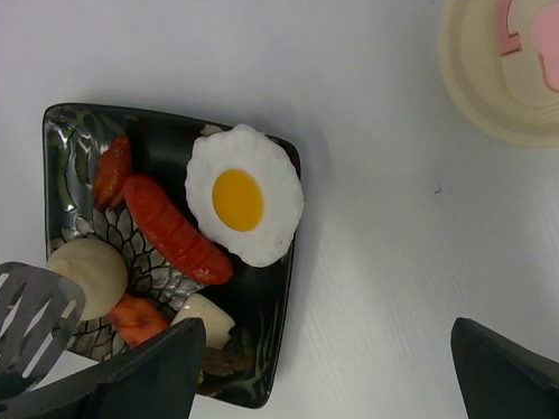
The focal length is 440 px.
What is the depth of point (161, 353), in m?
0.113
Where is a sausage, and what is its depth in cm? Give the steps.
Pixel: (161, 222)
Edges: (124, 183), (221, 283)
Apparent span = √((221 - 124)² + (283 - 183)²) = 139 px
Actual span ≈ 9.1 cm
Depth = focal length × actual span / apparent span = 440 × 9.1 / 139 = 28.8 cm
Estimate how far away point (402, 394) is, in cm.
30.8
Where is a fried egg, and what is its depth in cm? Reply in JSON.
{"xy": [243, 191], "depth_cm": 27.0}
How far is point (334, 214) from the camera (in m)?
0.288
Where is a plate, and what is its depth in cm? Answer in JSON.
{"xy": [78, 131], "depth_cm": 29.6}
